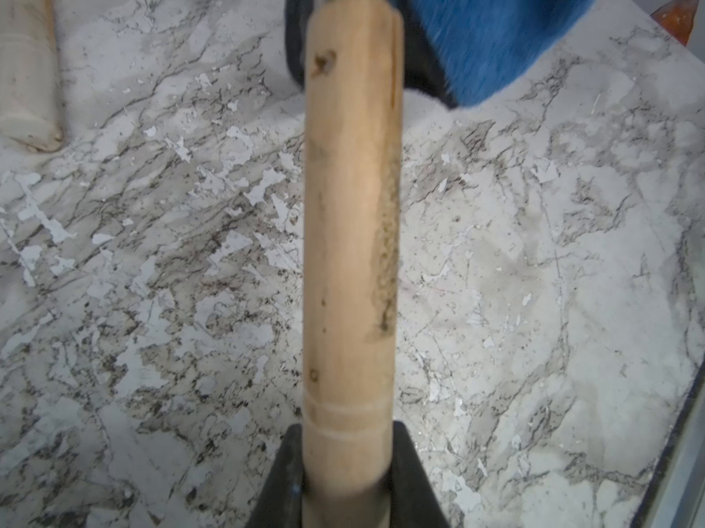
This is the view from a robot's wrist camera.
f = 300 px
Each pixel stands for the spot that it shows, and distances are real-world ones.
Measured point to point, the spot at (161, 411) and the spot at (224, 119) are 0.155m apart.
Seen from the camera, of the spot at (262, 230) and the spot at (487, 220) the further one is the spot at (487, 220).
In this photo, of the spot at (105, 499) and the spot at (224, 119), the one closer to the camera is the spot at (105, 499).
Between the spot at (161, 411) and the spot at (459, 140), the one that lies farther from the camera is the spot at (459, 140).
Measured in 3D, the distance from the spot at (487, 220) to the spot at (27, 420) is 0.257m.
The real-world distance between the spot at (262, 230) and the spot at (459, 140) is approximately 0.156m.
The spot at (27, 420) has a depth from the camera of 0.113m.
